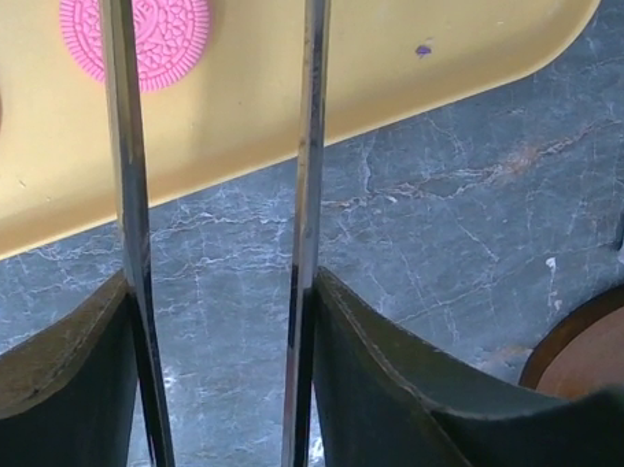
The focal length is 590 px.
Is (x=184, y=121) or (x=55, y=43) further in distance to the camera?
(x=184, y=121)

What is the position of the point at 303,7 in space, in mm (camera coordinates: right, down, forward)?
(-3, -70, 182)

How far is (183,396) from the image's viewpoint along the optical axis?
10.05 inches

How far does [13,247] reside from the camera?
0.614 feet

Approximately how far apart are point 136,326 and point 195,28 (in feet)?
0.306

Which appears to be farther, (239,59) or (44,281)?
(44,281)

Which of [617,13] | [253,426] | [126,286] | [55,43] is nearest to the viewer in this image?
[126,286]

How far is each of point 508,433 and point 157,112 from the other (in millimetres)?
164

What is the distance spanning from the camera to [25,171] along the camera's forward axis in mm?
185

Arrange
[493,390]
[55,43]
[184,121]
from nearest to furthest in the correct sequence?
1. [493,390]
2. [55,43]
3. [184,121]

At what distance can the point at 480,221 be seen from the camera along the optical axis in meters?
0.250

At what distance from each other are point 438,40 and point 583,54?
0.194 ft

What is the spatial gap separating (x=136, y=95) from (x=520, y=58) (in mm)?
129

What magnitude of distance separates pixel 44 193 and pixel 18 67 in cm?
4.3

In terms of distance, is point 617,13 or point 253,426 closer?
point 617,13

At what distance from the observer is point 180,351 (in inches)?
9.55

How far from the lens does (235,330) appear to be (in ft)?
0.802

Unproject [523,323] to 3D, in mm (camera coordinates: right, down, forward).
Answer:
(94, 41, 286)

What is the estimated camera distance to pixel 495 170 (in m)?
0.239

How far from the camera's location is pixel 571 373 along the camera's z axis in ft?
0.973

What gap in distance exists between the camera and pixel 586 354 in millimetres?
292

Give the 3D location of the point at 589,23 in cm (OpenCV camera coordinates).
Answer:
(9.6, -7.4, 21.9)

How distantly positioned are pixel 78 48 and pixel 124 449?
11.6 cm
